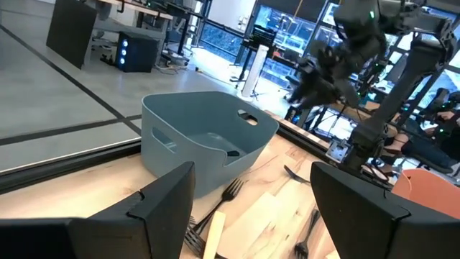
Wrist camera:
In the direction the gripper is pointing, how far off is the dark fork at <231, 193>?
(1) 27.1 cm (2) 15.7 cm
1
up or down, gripper frame, gripper line to the dark fork at <231, 193>, how far
(1) 19.9 cm up (2) 19.9 cm down
2
For alignment with the dark fork at <231, 193>, what lateral step should the arm take?
1.4 cm to the left
